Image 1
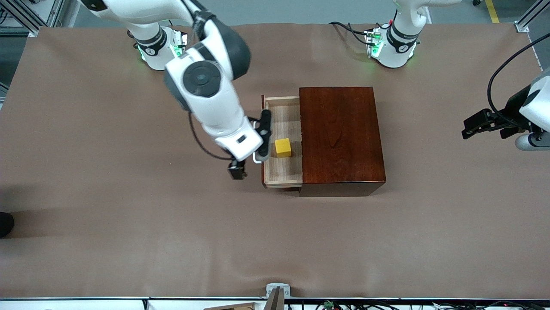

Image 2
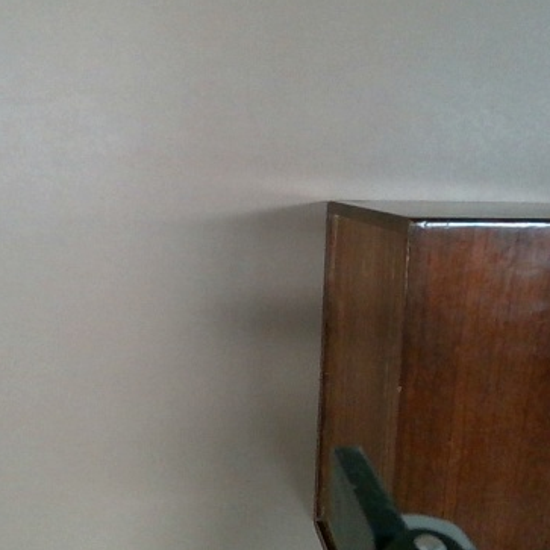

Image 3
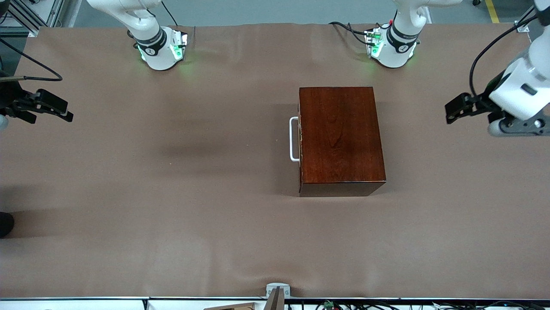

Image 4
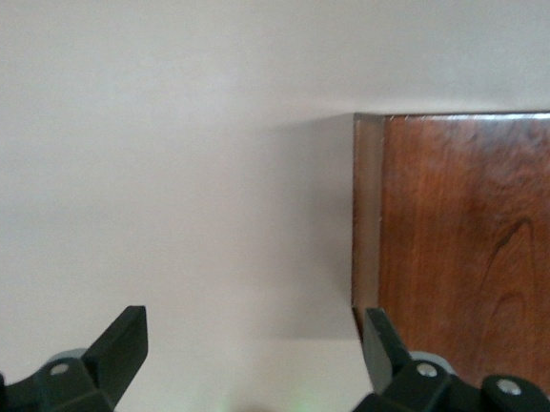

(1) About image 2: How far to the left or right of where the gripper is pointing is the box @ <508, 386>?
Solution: right by 22.1 centimeters
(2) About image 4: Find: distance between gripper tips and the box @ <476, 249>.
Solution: approximately 33.9 centimeters
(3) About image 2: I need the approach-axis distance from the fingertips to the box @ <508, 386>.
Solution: approximately 22.4 centimeters
